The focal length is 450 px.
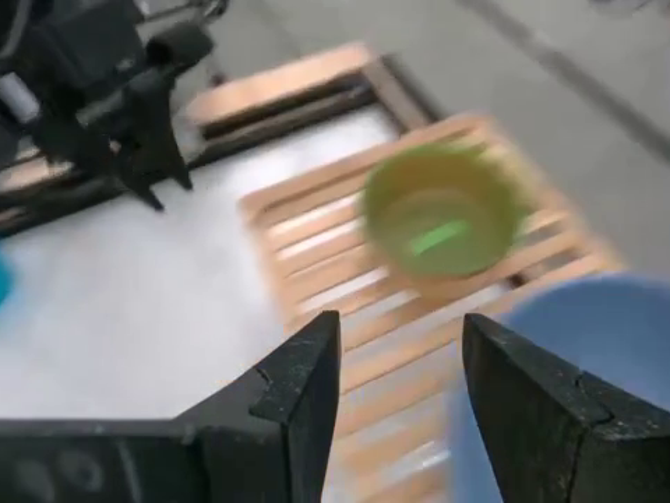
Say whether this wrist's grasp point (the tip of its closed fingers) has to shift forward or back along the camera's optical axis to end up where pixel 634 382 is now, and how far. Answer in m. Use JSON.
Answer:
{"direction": "forward", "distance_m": 0.109}

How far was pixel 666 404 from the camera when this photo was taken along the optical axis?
21.0 centimetres

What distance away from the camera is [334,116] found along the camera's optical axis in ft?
2.432

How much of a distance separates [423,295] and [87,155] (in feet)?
0.863

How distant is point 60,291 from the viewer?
63.0 cm

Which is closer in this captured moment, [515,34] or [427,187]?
[427,187]

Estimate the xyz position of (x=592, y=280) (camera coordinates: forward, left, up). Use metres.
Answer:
(0.190, -0.112, -0.013)

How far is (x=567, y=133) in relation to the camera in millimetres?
1812

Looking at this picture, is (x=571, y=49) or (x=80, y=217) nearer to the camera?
(x=80, y=217)

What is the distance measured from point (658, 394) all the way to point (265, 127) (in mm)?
638

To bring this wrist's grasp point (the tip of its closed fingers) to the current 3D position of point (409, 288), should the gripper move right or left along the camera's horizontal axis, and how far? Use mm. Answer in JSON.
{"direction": "right", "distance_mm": 41}

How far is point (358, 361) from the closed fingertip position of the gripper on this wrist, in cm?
23.4

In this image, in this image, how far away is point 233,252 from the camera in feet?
2.062

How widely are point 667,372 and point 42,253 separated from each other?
2.443ft

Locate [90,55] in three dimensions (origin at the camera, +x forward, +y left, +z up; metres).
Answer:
(0.296, 0.155, 0.125)

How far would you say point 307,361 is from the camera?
0.257 ft

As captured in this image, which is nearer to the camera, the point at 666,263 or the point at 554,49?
the point at 666,263

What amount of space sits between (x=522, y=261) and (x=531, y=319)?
0.175 metres

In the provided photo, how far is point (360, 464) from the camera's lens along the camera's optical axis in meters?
0.289

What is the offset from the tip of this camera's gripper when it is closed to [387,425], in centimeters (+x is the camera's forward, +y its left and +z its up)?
(19.8, -1.9, -10.0)

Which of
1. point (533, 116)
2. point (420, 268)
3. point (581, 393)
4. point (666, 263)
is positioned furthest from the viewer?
point (533, 116)

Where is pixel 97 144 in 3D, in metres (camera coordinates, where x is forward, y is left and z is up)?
(0.322, 0.164, 0.074)

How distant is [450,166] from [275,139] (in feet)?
1.418

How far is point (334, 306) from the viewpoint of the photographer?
36.0cm

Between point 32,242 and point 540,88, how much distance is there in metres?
2.029

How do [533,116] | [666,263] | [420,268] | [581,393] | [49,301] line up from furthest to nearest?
[533,116] > [666,263] > [49,301] > [420,268] > [581,393]

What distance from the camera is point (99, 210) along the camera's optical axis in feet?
2.321
